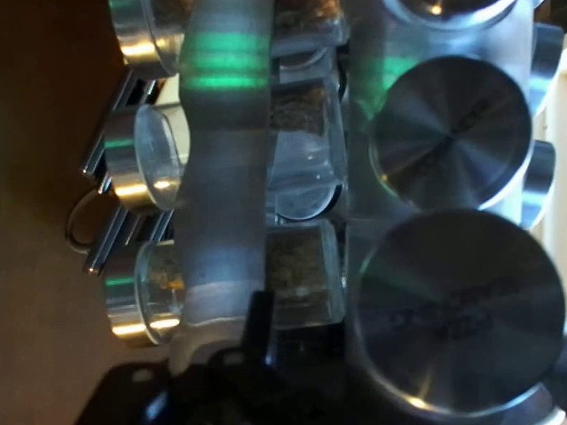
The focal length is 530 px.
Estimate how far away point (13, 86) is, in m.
0.549
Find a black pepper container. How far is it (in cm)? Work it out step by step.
Position in the image: (460, 312)
Edge pixels: (353, 315), (565, 315)
Span in the image = 565 - 353 = 212 px
Actual span ~ 4.6 cm
Depth = focal length * actual span / span in the image = 530 * 4.6 / 212 = 11.5 cm
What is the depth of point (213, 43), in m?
0.198
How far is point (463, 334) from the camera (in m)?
0.118
